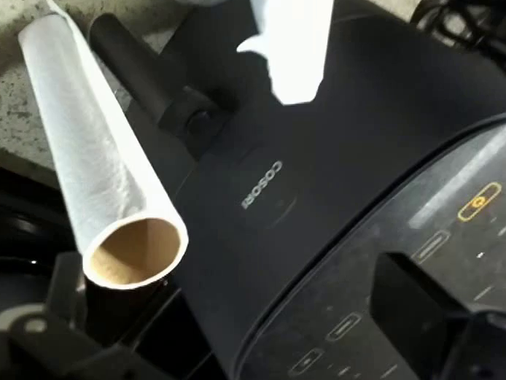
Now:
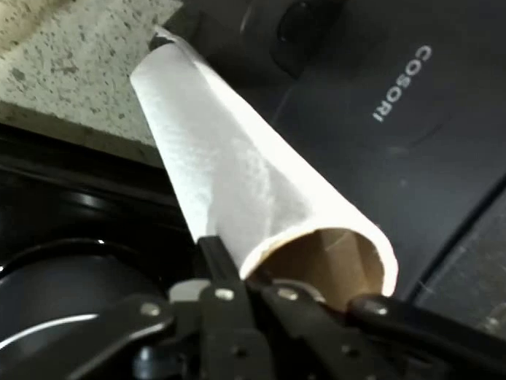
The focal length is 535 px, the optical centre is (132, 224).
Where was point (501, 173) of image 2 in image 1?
[306, 262]
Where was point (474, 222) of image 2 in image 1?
[288, 292]
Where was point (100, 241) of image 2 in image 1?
[33, 261]
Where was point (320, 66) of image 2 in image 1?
[215, 155]
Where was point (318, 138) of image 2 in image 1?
[207, 210]
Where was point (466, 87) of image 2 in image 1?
[298, 197]
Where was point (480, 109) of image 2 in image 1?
[303, 214]
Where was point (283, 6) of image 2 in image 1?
[191, 110]
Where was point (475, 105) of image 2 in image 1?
[300, 211]
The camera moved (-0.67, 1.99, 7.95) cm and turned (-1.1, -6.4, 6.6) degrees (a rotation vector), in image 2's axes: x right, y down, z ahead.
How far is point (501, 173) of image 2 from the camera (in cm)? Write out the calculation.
Match in image 1: (306, 262)
Lens distortion: small
Corrected for the turn = (306, 262) rotated by (1.1, 6.4, -6.6) degrees = (377, 228)
Parallax in x = 377 - 501 = -124 px
Pixels from centre = 377 - 132 = 245 px
Depth = (focal length × move right - pixels from centre × move ahead) / parallax = (535 × (-0.67) - 245 × 7.95) / (-124) = (-358.45 - 1947.75) / (-124) = -2306.2 / (-124) = 18.6 cm
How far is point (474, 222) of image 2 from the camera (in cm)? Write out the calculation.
Match in image 1: (288, 292)
Lens distortion: small
Corrected for the turn = (288, 292) rotated by (1.1, 6.4, -6.6) degrees = (361, 262)
Parallax in x = 361 - 474 = -113 px
Pixels from centre = 361 - 132 = 229 px
Depth = (focal length × move right - pixels from centre × move ahead) / parallax = (535 × (-0.67) - 229 × 7.95) / (-113) = (-358.45 - 1820.55) / (-113) = -2179 / (-113) = 19.3 cm
